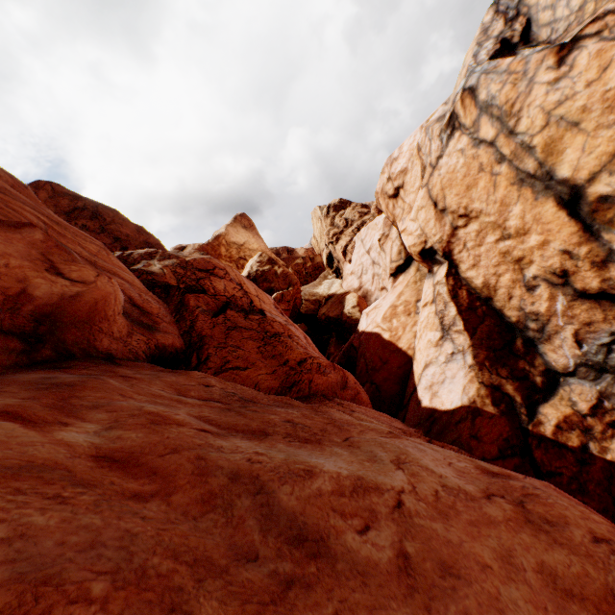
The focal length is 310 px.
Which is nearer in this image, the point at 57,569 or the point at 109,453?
the point at 57,569

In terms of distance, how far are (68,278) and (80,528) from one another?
28.6 ft

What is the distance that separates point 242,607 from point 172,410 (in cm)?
358

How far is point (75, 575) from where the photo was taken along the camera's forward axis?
2.22m

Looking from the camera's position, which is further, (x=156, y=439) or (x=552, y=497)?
(x=552, y=497)

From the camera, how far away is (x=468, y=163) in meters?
14.1

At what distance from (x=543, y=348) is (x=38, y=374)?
58.2 feet

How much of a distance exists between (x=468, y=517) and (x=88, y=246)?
17.0m

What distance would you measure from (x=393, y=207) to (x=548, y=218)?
10217mm

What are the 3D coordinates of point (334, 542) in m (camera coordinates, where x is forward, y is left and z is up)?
(3.49, -0.31, -2.67)

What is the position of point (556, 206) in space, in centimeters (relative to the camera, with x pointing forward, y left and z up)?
(1171, -950, 386)

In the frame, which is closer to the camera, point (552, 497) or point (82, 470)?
point (82, 470)

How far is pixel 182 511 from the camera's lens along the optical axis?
3.34m

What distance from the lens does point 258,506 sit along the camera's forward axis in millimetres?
3721

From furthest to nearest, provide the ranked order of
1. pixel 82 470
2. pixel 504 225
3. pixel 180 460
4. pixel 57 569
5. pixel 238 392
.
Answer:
pixel 504 225
pixel 238 392
pixel 180 460
pixel 82 470
pixel 57 569

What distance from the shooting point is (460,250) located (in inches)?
613

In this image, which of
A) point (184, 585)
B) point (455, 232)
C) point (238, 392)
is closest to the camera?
point (184, 585)

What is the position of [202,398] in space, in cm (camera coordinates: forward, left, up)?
(734, 251, -217)

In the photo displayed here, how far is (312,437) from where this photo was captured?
622cm

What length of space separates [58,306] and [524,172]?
1680 centimetres

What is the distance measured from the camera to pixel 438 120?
16.0 m

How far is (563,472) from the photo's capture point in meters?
11.2

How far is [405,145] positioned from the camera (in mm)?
19094
